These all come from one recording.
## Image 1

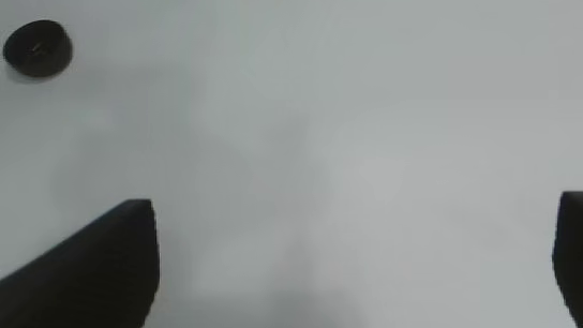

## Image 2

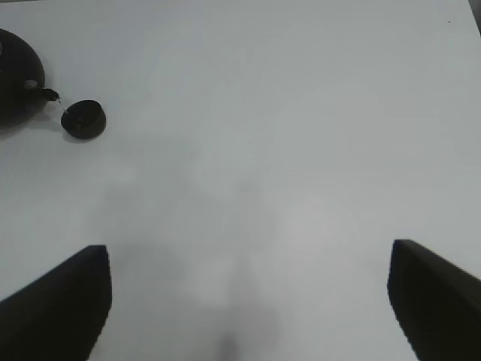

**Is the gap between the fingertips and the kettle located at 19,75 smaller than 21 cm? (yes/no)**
no

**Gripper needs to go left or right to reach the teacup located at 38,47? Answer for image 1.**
left

